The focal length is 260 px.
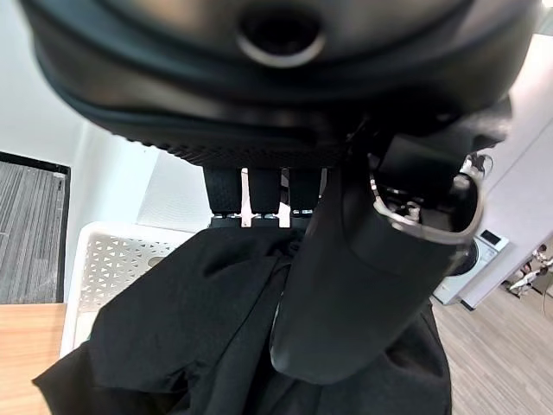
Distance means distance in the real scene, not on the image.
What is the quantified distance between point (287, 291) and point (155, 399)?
0.273ft

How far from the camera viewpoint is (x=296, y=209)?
0.430ft

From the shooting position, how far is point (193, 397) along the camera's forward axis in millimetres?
108

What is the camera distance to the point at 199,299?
0.373 feet

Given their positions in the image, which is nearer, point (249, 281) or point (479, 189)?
point (479, 189)

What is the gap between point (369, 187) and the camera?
62mm

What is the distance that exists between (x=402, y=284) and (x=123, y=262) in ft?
1.131

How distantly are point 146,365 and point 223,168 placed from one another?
0.290 feet

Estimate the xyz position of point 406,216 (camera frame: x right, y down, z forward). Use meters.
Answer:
(0.028, 0.000, 0.062)

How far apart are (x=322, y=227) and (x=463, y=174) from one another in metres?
0.037

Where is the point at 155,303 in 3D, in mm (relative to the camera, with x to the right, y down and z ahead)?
(-58, 38, 114)

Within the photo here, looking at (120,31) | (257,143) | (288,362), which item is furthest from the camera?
(288,362)

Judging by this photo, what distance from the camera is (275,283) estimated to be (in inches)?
4.40

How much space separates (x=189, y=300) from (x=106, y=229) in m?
0.249

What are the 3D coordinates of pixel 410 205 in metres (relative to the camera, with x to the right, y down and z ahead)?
(0.029, -0.003, 0.063)

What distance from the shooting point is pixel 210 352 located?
4.20 inches

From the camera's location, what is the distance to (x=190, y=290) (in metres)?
0.115

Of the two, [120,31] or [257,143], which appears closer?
[120,31]

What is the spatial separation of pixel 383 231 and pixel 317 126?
0.095ft

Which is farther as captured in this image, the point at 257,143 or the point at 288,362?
the point at 288,362

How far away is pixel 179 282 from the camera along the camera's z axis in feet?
0.384

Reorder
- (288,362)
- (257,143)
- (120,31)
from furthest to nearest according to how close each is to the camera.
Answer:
(288,362) > (257,143) > (120,31)

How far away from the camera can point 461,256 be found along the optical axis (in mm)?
60
